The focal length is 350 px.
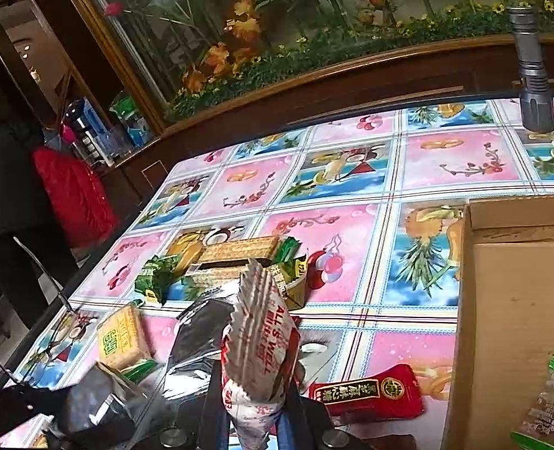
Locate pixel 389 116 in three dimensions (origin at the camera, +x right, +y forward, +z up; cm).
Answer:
(16.6, 47.8, 16.4)

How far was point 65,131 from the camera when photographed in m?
1.66

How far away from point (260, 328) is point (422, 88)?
1.19 metres

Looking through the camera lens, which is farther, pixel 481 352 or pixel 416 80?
pixel 416 80

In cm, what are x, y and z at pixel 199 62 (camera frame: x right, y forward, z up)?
(-29.3, 128.0, 67.1)

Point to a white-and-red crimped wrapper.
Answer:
(261, 343)

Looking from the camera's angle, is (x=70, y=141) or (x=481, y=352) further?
(x=70, y=141)

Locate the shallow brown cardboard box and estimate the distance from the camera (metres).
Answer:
(529,298), 0.174 metres

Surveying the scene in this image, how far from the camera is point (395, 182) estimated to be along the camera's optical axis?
1.137 feet

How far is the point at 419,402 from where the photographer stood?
15.3cm

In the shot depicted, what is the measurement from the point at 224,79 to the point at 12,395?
4.306 ft

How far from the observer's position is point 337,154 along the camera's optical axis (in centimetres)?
45.4

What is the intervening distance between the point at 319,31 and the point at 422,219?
1.09 metres

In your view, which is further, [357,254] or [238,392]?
[357,254]

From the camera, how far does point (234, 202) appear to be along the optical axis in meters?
0.46

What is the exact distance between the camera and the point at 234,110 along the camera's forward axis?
1.29 meters

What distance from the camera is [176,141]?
144.6cm

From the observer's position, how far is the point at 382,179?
36.1 centimetres

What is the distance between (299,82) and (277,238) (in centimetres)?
100.0
